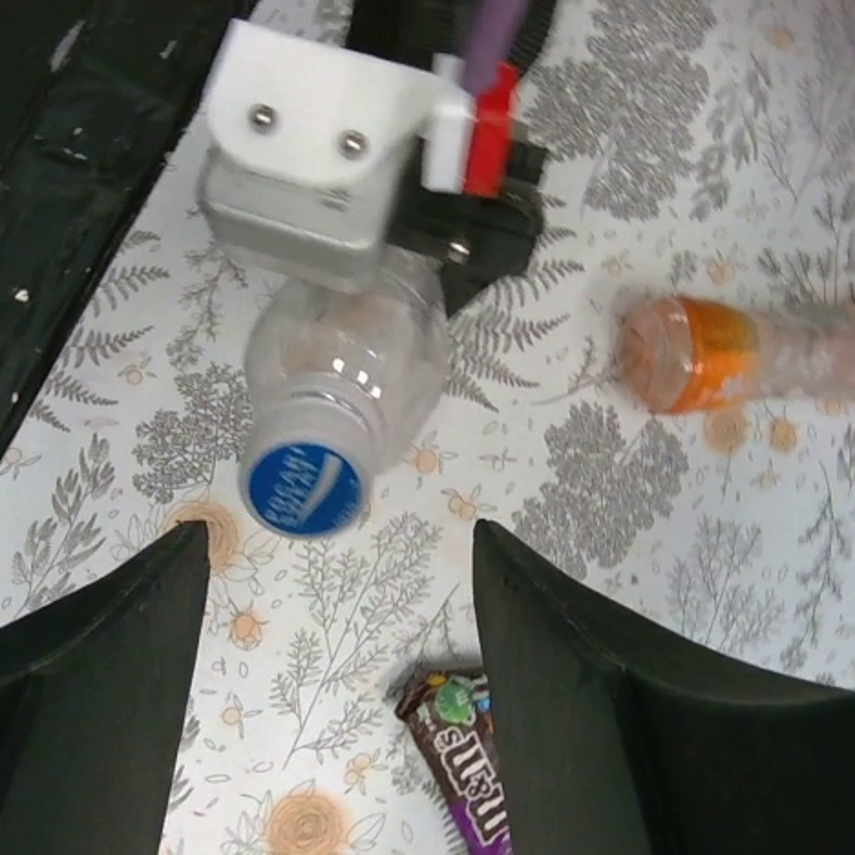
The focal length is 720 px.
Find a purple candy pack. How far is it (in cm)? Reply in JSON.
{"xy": [444, 707], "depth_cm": 38.4}
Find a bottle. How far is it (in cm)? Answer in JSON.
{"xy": [348, 369], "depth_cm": 17.7}
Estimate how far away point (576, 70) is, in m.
0.40
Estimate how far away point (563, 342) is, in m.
0.41
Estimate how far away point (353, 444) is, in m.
0.15
